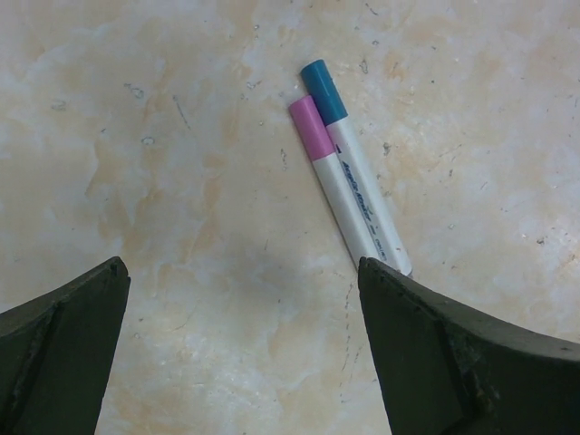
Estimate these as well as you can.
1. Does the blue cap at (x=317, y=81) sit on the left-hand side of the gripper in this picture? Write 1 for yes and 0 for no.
0
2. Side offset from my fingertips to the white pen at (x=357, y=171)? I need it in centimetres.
5.7 centimetres right.
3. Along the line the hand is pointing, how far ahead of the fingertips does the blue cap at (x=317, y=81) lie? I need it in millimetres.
91 millimetres.
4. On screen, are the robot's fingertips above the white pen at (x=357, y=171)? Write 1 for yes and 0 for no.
0.
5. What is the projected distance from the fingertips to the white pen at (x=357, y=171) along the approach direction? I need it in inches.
2.4 inches.
